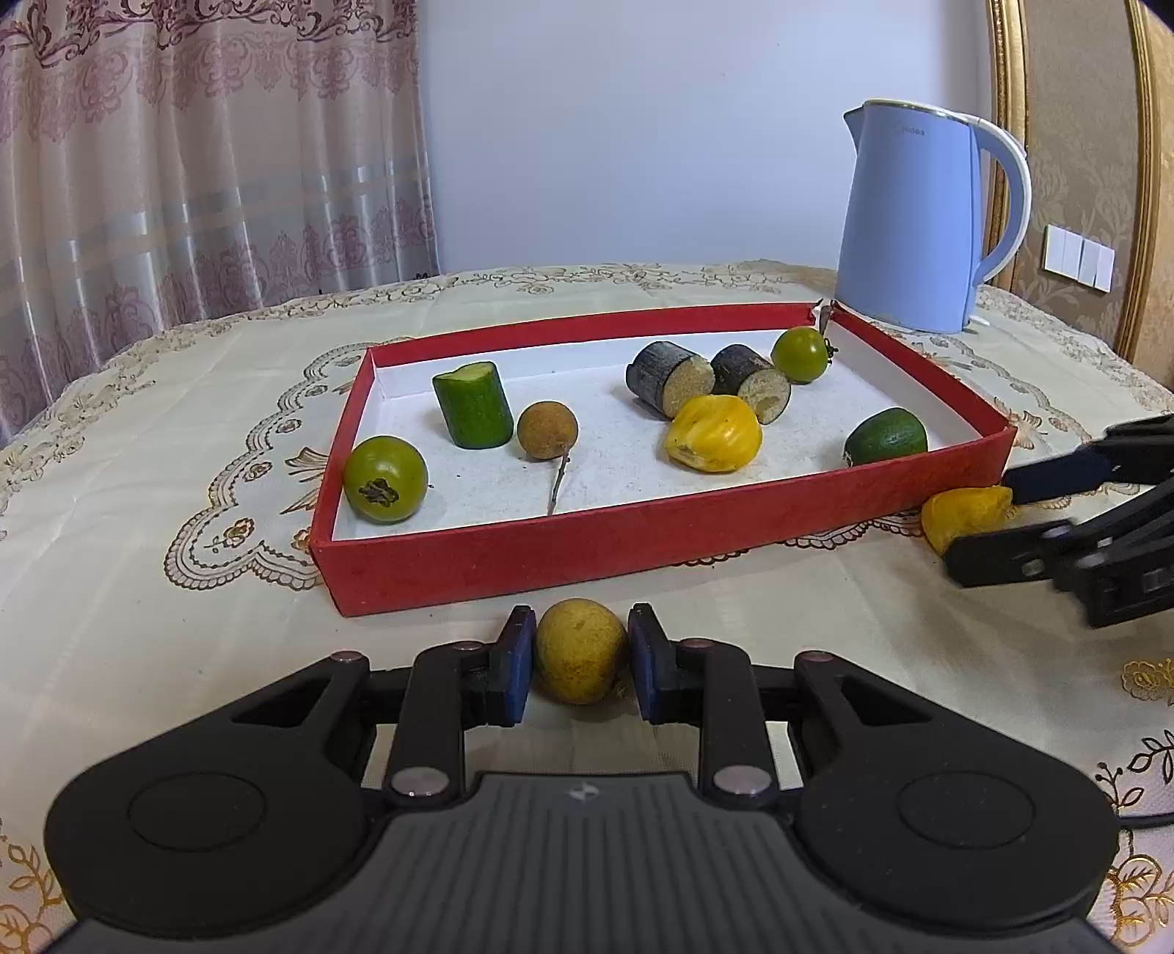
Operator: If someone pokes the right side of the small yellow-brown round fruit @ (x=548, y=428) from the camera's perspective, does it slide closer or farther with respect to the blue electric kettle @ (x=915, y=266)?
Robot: farther
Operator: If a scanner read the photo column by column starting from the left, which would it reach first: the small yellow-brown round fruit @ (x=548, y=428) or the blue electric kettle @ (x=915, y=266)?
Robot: the small yellow-brown round fruit
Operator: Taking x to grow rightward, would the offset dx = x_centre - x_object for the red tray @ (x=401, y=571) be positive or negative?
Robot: positive
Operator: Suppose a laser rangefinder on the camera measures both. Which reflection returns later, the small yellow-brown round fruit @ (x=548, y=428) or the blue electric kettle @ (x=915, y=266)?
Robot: the blue electric kettle
